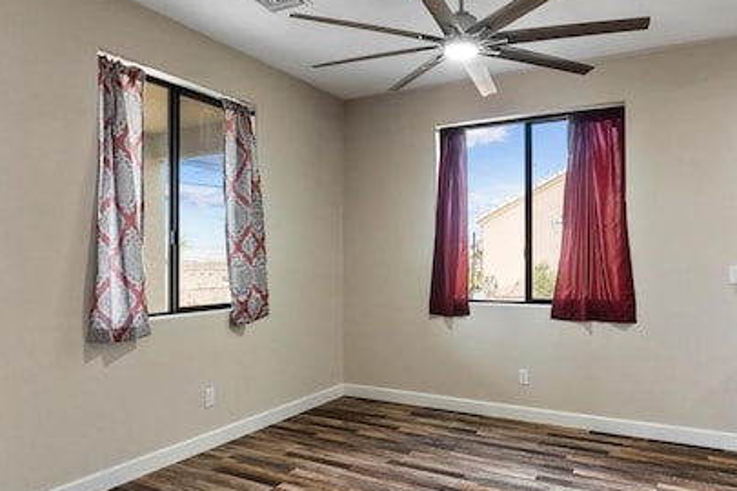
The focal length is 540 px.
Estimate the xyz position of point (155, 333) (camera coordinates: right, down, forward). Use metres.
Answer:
(-1.30, 0.55, 3.42)

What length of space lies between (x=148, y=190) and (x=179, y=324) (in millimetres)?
877

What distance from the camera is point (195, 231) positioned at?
3829 mm

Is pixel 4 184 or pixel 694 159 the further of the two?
pixel 694 159

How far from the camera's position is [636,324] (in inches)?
152

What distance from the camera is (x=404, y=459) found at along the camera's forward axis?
3.48 meters

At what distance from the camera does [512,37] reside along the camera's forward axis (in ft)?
8.50

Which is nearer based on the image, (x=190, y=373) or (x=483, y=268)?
(x=190, y=373)

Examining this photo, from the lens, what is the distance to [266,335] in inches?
168

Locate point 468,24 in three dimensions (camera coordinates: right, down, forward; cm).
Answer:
(51, -111, 273)

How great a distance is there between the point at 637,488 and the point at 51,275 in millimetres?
3372

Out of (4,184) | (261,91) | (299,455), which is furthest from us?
(261,91)

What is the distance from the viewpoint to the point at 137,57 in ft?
11.0

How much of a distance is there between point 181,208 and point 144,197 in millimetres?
300

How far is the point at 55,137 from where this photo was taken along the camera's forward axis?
2931mm

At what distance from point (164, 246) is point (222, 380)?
3.38 feet

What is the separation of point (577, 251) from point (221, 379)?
278cm

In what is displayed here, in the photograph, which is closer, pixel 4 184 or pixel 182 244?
pixel 4 184

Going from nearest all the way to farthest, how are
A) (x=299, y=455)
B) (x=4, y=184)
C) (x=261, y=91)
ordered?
(x=4, y=184) → (x=299, y=455) → (x=261, y=91)

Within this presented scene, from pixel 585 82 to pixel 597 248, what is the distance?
1259 millimetres

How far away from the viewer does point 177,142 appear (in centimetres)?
368

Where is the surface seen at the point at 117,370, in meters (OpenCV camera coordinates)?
(-1.44, 0.72, 3.21)

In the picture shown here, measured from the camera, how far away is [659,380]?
12.3 feet
